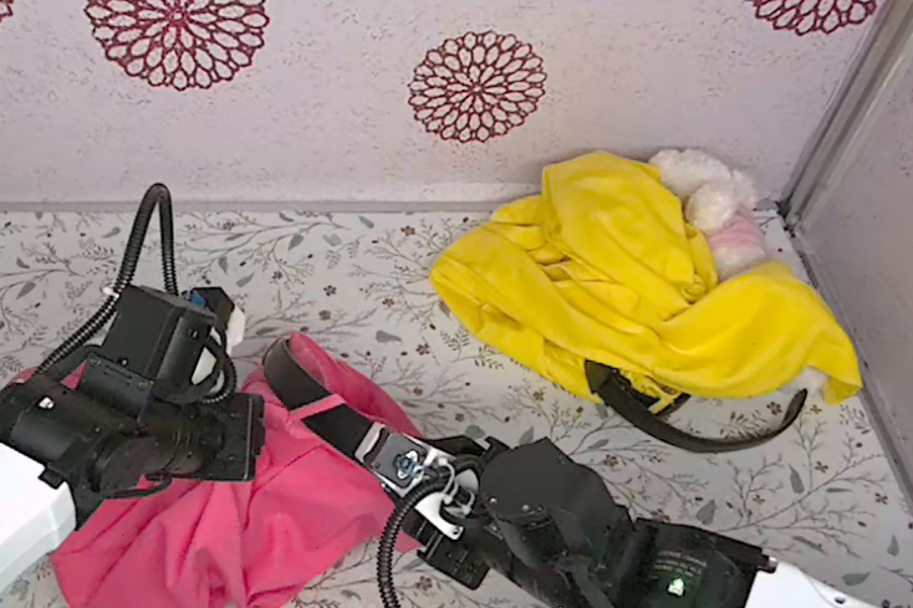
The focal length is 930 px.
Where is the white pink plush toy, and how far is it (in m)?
(719, 198), 1.025 m
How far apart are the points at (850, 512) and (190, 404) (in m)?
0.720
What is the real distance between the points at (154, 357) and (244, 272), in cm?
58.0
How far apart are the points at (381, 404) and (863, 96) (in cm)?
70.1
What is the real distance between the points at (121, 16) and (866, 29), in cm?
86.1
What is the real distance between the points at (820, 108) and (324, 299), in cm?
66.7
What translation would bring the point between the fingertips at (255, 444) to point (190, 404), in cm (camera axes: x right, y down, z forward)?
-3.8, -4.9, -12.5
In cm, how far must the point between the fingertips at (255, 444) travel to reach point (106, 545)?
18.3
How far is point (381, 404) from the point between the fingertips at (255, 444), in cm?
20.8
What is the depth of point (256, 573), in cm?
82.5
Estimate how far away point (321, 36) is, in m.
1.082
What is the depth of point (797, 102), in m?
1.167
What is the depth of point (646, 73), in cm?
112.9
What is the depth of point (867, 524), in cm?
95.1
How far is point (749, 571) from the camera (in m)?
0.526
